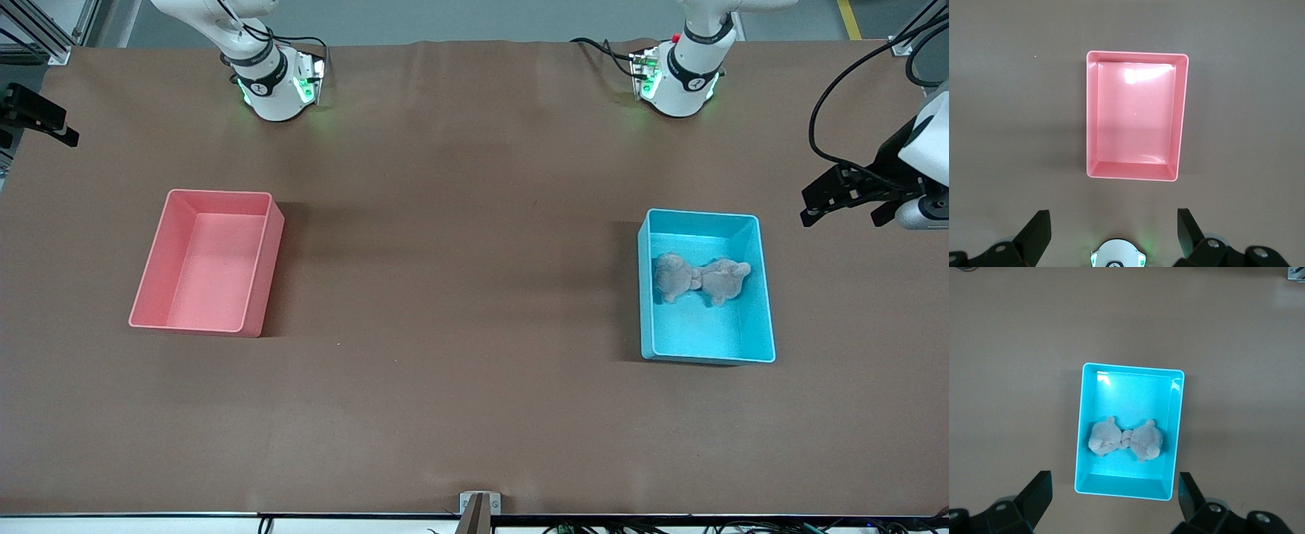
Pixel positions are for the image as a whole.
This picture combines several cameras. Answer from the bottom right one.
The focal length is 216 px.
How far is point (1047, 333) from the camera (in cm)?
60.6
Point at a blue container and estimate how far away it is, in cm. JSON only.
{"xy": [1084, 434], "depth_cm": 57.2}
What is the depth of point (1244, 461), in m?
0.625
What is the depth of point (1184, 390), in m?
0.614
